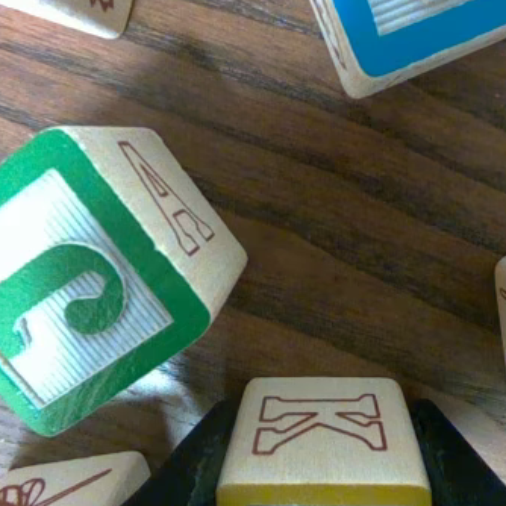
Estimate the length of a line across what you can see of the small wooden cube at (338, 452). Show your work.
True size ≈ 2.8 cm
Endpoints: (228, 452), (420, 452)
Size in the image = 420 - 228 = 192 px
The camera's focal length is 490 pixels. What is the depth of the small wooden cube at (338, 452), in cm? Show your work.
Depth = focal length * true size / size in the image = 490 * 2.8 / 192 = 7.1 cm
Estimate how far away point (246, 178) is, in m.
0.09
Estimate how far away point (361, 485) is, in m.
0.07
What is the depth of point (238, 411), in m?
0.08
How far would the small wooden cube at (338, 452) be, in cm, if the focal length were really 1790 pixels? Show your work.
Depth = focal length * true size / size in the image = 1790 * 2.8 / 192 = 26.1 cm
